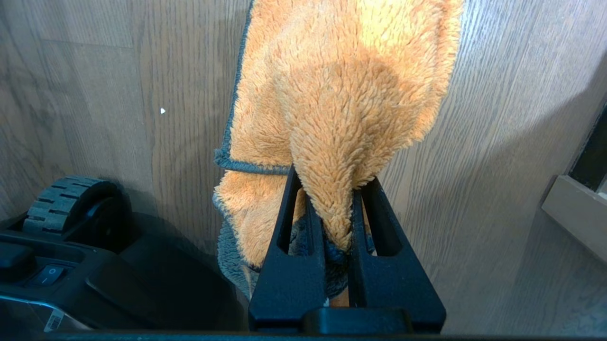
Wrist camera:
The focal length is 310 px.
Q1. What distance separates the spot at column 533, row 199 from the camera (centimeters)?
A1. Roughly 44.8 centimetres from the viewpoint.

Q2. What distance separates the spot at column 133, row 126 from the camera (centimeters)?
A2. Roughly 45.2 centimetres from the viewpoint.

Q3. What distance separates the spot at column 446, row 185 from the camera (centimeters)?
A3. Roughly 44.5 centimetres from the viewpoint.

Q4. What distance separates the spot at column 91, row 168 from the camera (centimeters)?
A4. Roughly 48.8 centimetres from the viewpoint.

